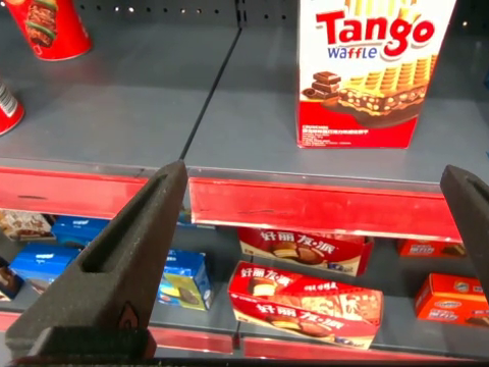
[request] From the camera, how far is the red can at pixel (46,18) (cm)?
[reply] 39.4 cm
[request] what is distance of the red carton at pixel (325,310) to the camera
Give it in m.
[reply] 0.507 m
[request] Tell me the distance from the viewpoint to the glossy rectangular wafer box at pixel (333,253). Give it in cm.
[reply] 61.9 cm
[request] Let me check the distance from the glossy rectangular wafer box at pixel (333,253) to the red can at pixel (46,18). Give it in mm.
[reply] 539 mm
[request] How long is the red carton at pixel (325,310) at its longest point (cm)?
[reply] 23.9 cm
